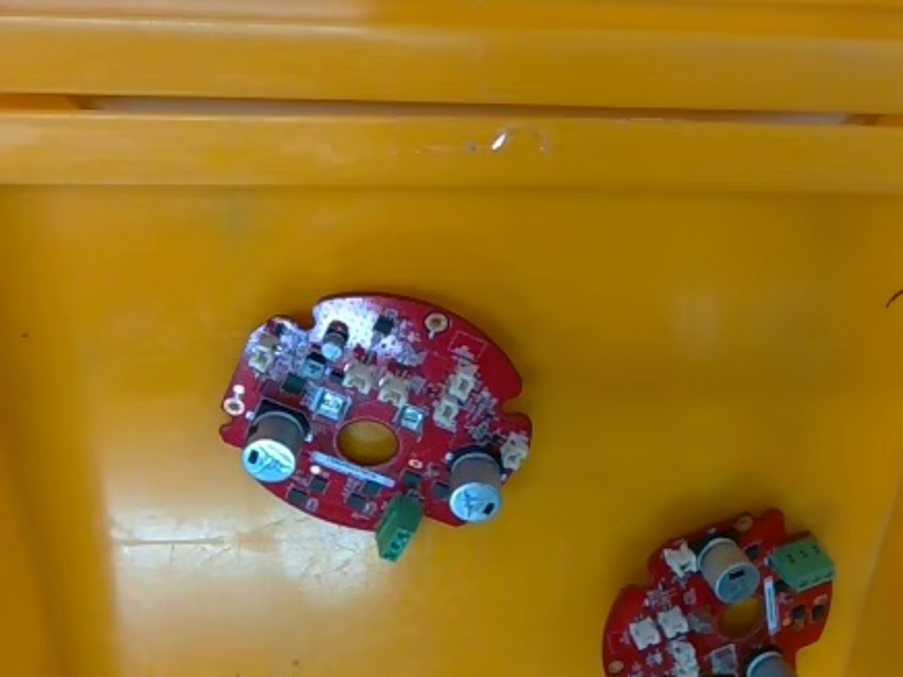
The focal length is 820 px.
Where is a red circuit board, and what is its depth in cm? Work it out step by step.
Location: (775, 613)
Edge pixels: (602, 648), (786, 584)
Span in pixels = √((786 − 602)² + (648 − 584)²) = 195 px
True span ≈ 7.1 cm
Distance = focal length × true span / span in pixels = 820 × 7.1 / 195 = 29.9 cm
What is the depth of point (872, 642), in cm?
30.6
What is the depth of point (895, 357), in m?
0.266
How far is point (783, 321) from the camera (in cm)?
25.7
